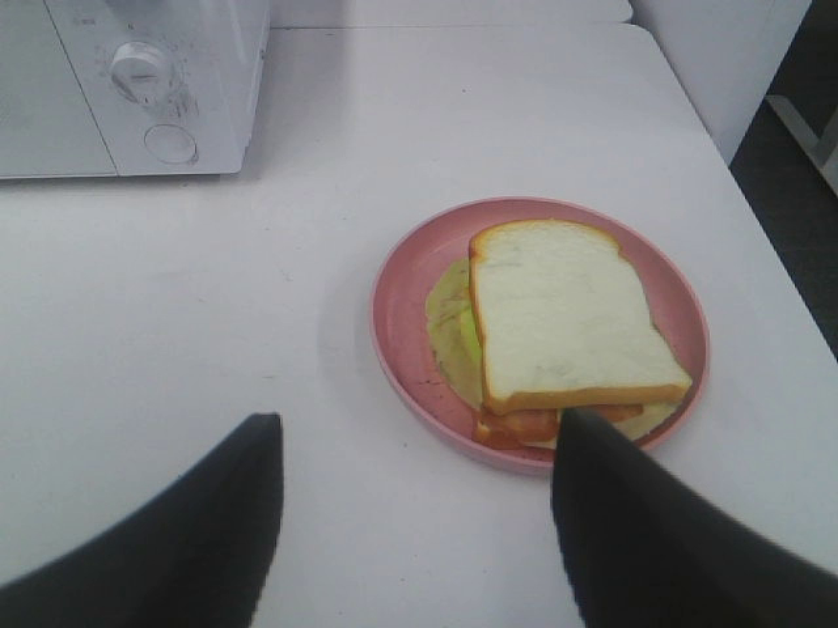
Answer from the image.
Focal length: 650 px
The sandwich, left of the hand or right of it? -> Right.
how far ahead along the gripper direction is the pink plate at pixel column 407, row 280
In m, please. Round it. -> ~0.32 m.
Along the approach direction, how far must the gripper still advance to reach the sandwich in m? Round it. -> ~0.23 m.
